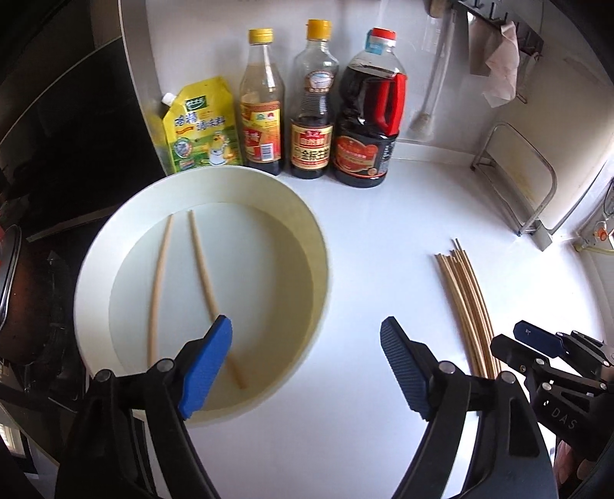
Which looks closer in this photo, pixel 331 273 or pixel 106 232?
pixel 331 273

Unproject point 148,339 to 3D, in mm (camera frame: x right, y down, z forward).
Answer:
(-170, 89, 200)

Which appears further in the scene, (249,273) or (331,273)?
(249,273)

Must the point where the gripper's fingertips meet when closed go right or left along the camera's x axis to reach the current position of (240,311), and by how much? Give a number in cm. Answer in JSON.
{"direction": "left", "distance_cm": 6.6}

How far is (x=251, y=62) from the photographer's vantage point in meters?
0.22

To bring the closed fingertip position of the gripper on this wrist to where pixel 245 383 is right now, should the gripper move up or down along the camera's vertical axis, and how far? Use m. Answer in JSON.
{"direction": "down", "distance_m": 0.081}

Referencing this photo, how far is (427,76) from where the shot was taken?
0.947 feet

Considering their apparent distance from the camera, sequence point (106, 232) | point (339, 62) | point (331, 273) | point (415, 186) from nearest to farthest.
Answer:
point (331, 273)
point (106, 232)
point (339, 62)
point (415, 186)

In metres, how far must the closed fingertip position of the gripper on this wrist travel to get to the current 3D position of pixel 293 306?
0.11

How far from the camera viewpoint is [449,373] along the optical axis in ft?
0.21

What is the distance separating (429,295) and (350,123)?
261 mm

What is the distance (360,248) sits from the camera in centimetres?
30.7

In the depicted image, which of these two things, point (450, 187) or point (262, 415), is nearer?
point (262, 415)

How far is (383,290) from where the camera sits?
275 millimetres

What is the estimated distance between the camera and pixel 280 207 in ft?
0.91

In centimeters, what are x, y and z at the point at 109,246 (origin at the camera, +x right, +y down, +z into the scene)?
(-25.4, -1.4, 22.5)

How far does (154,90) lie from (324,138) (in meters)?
0.29

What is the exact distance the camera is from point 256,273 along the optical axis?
0.25 metres

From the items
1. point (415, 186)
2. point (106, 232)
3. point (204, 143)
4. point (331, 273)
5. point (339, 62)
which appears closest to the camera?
point (331, 273)

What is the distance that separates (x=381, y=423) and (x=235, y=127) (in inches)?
17.77

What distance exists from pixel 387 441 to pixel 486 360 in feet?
0.53

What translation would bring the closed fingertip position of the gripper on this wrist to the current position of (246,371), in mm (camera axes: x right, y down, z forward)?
(-55, 72, 65)

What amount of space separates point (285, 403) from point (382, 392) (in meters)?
0.10

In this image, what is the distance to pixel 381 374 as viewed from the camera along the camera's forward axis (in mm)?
219

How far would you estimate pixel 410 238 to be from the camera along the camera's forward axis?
0.32 metres

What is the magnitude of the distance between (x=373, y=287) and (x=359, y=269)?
0.097 ft

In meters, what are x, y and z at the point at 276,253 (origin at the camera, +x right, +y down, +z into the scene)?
(-0.035, -0.004, 0.268)
